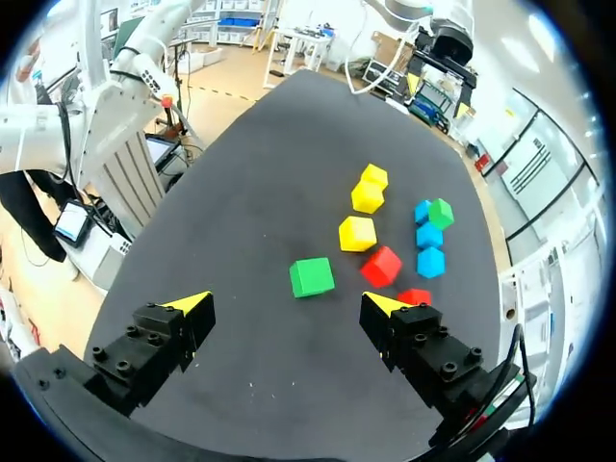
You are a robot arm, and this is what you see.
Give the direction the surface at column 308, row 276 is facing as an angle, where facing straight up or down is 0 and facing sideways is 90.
1°
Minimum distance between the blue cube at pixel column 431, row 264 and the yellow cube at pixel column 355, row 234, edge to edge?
91 millimeters
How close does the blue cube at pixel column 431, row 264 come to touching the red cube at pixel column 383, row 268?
58 millimeters
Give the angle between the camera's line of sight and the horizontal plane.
57°
